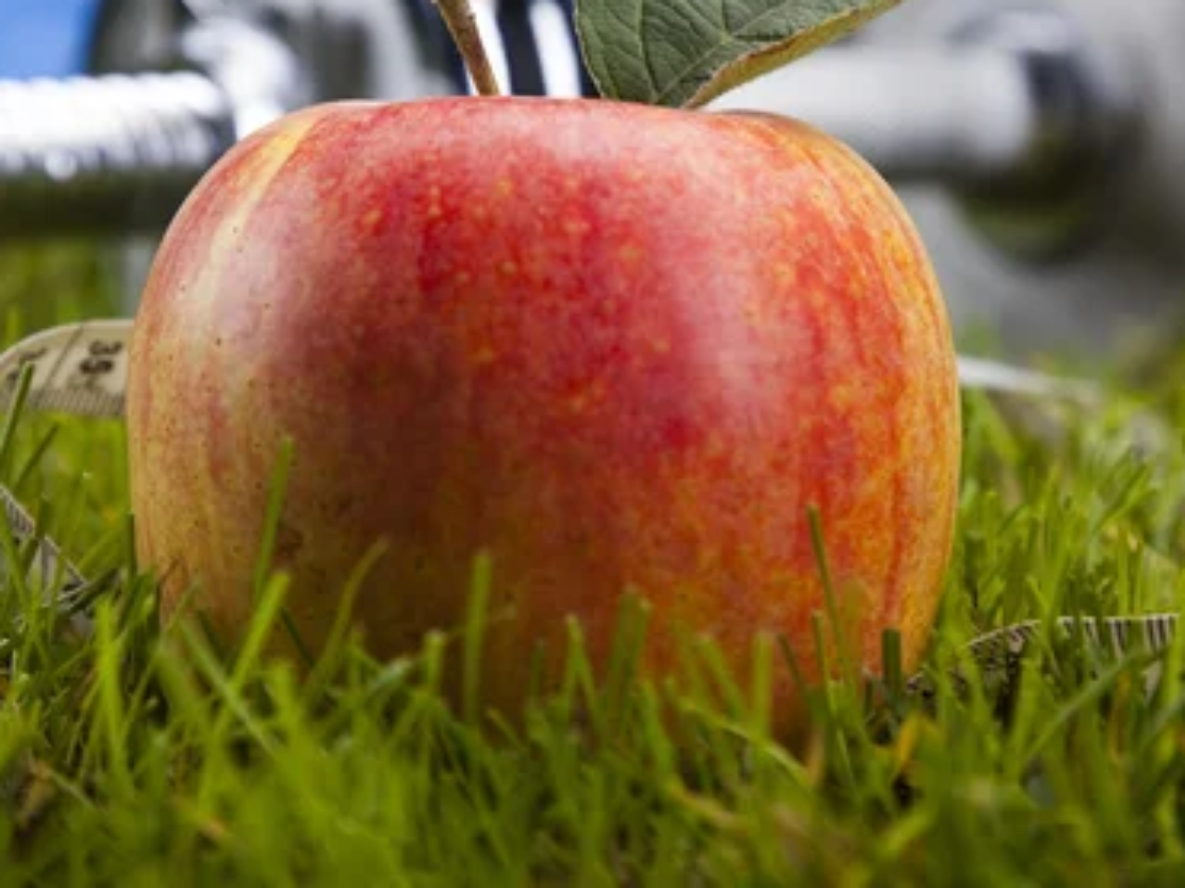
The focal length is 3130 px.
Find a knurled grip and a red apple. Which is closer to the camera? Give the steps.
Knurled grip: at (20, 158), depth ~ 49.1 cm
Red apple: at (550, 384), depth ~ 30.0 cm
Compare the depths: 30.0 < 49.1
Answer: red apple
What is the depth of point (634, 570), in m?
0.302
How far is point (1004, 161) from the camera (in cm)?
60.9
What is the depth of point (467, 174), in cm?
30.4
